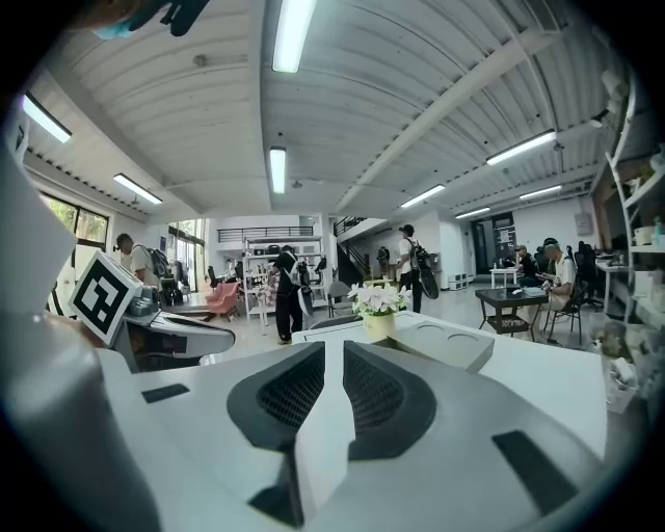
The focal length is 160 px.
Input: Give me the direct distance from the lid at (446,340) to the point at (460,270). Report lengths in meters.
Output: 5.94 m
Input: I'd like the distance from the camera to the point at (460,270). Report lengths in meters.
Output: 4.59 m
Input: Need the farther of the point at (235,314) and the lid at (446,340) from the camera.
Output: the point at (235,314)
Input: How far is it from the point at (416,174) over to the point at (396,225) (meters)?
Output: 2.70 m
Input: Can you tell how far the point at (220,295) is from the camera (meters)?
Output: 3.48 m
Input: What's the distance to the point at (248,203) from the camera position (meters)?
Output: 3.63 m
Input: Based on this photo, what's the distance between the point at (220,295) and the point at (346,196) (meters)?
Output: 4.06 m
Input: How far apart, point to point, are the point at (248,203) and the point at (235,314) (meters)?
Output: 2.88 m
